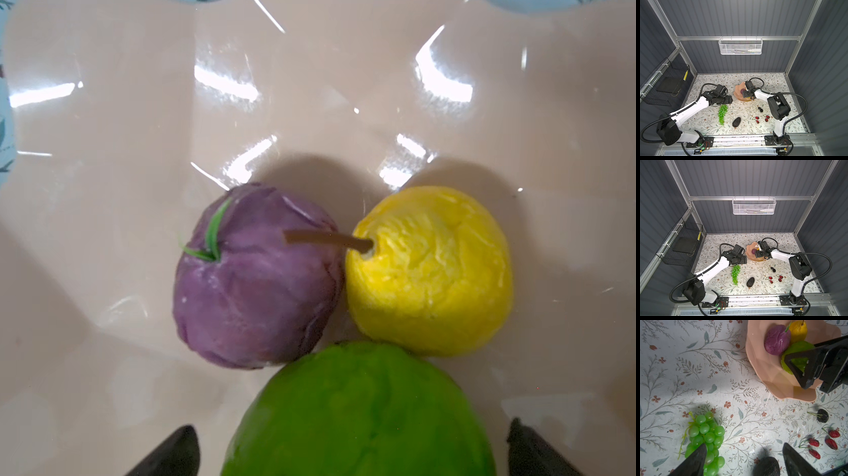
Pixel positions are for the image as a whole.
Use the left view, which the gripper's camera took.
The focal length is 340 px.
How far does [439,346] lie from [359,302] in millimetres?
25

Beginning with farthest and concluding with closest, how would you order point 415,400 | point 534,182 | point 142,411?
point 142,411, point 534,182, point 415,400

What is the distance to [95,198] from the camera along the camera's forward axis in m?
0.130

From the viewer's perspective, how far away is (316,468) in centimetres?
6.8

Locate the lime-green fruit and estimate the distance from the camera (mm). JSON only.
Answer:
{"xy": [361, 455], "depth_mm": 67}

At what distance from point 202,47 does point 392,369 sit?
11.5 cm

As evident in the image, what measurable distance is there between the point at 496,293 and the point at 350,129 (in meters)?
0.080

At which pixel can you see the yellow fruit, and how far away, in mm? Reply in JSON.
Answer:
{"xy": [432, 271], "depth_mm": 84}

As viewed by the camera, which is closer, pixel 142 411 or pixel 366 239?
pixel 366 239

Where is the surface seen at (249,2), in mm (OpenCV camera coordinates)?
(-21, -72, 117)

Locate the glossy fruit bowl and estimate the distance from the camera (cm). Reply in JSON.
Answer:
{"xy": [361, 88], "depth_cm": 12.6}

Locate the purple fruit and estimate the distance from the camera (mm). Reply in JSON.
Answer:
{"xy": [255, 276], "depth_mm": 94}

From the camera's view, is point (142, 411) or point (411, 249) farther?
point (142, 411)

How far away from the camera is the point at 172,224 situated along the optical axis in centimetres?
14.1

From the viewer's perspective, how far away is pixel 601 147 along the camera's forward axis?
3.64 inches

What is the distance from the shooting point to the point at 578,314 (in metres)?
0.102

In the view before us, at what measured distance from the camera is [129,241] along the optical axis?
0.137 m

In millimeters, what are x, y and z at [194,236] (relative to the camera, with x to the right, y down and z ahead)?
(-35, 0, 103)

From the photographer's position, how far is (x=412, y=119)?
12.4 cm

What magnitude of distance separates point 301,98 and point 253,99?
17mm

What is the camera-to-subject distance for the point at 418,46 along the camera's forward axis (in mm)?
112
